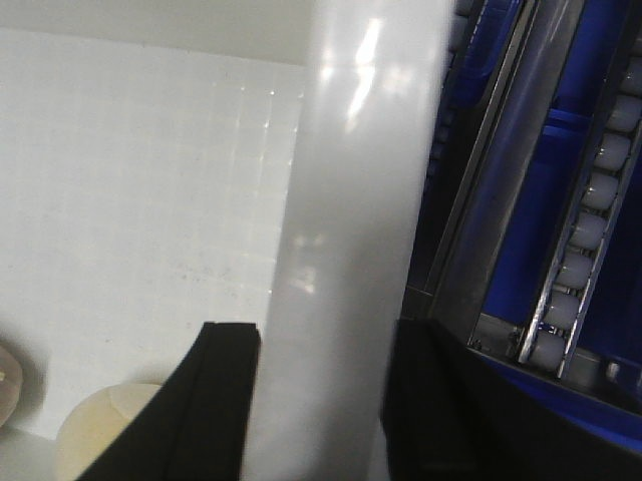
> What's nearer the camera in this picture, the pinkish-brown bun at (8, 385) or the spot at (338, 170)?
the spot at (338, 170)
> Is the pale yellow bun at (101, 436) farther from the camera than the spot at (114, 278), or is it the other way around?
the spot at (114, 278)
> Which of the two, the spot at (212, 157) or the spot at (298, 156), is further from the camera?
the spot at (212, 157)
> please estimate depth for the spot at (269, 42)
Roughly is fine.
256 millimetres
